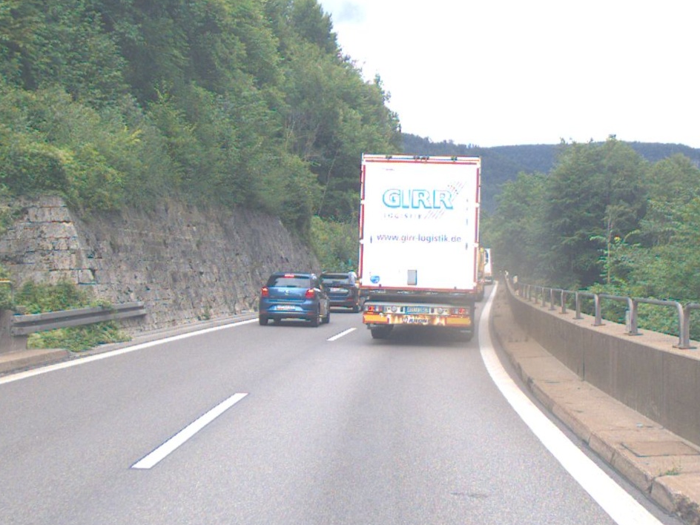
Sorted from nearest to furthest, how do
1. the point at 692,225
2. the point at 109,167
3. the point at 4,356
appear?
the point at 4,356 < the point at 109,167 < the point at 692,225

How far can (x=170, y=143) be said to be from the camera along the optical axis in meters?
37.4

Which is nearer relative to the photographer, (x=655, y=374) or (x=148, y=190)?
(x=655, y=374)

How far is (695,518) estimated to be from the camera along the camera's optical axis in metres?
7.67

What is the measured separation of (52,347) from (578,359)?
10366mm

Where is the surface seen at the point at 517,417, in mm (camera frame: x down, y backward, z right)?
(1669, -13428, 1891)

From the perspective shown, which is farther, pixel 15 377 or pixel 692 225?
pixel 692 225

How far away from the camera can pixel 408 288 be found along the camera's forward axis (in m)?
25.0

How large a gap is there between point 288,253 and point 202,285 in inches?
723

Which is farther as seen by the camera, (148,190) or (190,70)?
(190,70)

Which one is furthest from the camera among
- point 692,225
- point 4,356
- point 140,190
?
point 692,225

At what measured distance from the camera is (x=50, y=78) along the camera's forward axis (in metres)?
32.2

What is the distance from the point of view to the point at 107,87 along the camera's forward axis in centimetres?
3517

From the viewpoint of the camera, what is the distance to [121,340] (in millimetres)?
25487

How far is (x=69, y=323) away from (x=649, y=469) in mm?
15435

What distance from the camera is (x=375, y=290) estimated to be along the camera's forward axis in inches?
981

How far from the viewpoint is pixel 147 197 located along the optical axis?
33289mm

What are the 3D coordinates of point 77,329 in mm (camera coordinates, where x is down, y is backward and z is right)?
(1265, -23786, -5396)

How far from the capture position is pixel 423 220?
24940mm

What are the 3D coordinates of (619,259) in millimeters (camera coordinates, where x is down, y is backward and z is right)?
(-112, -56485, 12769)

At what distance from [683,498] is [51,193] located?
20671mm

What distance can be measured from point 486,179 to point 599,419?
1337 cm

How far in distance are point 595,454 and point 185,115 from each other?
3256cm
